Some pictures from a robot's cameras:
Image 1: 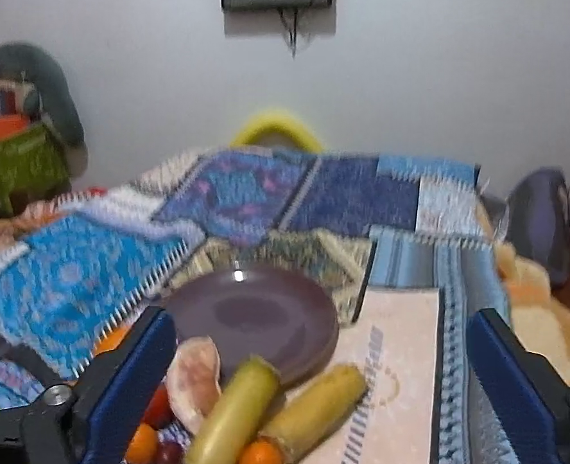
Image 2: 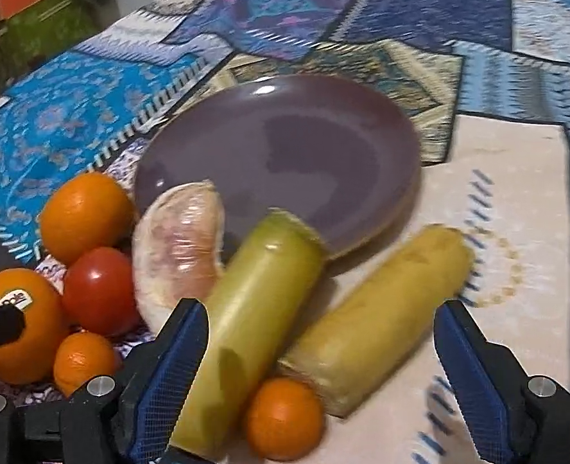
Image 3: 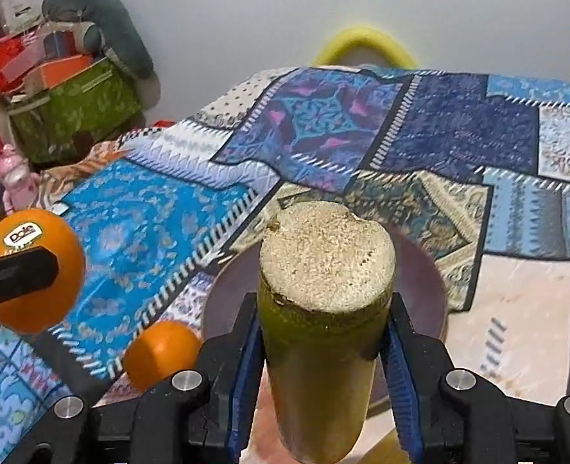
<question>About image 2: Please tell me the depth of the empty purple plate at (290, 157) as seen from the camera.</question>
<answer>27 cm.</answer>
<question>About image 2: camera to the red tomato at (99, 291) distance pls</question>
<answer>18 cm.</answer>
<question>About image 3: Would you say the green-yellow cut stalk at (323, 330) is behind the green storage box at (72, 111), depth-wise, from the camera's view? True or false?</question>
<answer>False.</answer>
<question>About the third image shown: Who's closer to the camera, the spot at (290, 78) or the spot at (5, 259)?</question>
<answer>The spot at (5, 259).</answer>
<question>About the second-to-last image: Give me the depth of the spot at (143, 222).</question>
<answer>19 cm.</answer>
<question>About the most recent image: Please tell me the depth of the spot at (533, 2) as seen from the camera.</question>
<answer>92 cm.</answer>
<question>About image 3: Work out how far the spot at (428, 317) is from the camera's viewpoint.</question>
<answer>28 cm.</answer>
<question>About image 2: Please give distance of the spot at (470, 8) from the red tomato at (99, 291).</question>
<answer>49 cm.</answer>
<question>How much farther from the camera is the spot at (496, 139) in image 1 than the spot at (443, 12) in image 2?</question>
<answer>98 cm.</answer>
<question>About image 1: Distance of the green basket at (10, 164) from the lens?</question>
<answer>129 cm.</answer>
